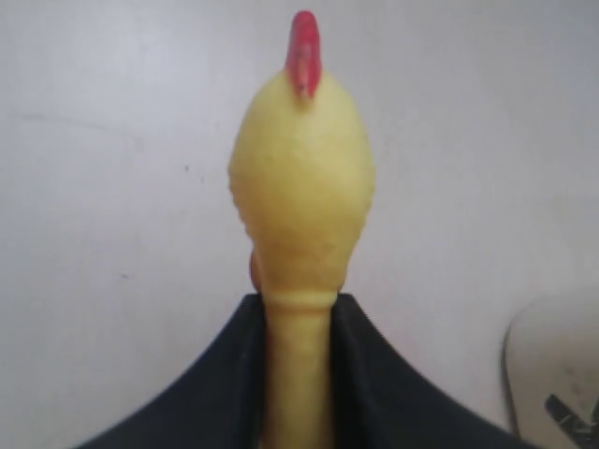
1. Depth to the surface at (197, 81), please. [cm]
~26.9 cm
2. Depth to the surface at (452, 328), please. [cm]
~28.7 cm
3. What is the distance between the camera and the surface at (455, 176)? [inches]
~12.9 in
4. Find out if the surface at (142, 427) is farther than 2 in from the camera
Yep
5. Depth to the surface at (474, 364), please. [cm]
~28.5 cm
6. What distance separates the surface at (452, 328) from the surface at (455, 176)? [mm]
~106 mm
